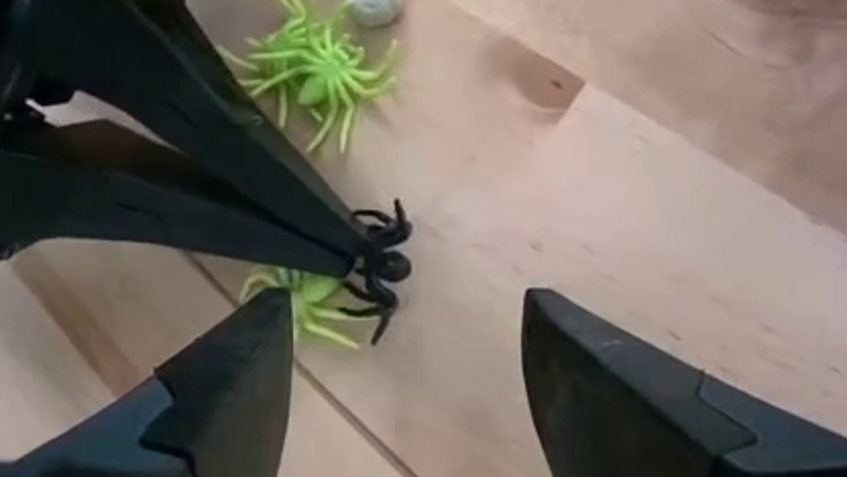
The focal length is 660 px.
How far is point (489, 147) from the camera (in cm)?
13.7
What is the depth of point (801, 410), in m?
0.108
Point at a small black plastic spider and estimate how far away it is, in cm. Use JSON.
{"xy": [383, 268], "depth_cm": 14.1}
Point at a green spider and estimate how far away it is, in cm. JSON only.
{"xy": [310, 288], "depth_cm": 15.0}
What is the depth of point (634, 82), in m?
0.125
